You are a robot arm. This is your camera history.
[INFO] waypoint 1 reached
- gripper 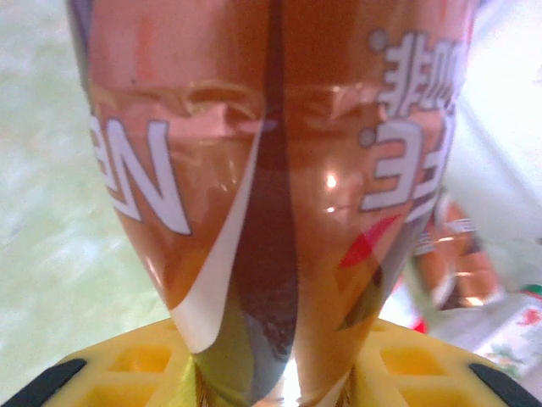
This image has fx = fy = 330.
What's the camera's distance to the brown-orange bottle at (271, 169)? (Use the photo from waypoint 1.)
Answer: Roughly 5.0 cm.
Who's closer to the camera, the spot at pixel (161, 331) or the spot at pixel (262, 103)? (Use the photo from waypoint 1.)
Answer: That's the spot at pixel (262, 103).
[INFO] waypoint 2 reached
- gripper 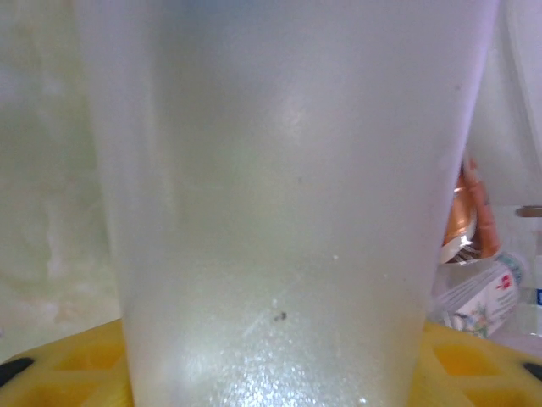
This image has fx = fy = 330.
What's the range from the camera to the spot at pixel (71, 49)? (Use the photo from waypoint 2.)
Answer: Looks like 15.5 cm.
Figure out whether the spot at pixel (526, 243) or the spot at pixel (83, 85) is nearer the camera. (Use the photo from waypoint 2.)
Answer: I'd say the spot at pixel (83, 85).
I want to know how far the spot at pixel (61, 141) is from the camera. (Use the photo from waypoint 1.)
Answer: Around 23.9 cm.
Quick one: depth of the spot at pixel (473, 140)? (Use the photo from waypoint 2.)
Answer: About 31.8 cm.
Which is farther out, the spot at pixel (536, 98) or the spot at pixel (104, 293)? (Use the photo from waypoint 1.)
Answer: Farther: the spot at pixel (536, 98)
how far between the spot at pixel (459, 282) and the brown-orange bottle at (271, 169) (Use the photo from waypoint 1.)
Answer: About 30.1 cm, straight-line.
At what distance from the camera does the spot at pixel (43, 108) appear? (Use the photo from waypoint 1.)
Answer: 24.0 cm from the camera.
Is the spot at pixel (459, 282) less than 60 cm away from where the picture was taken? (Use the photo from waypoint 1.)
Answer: yes
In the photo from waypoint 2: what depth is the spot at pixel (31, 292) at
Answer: Around 14.3 cm.
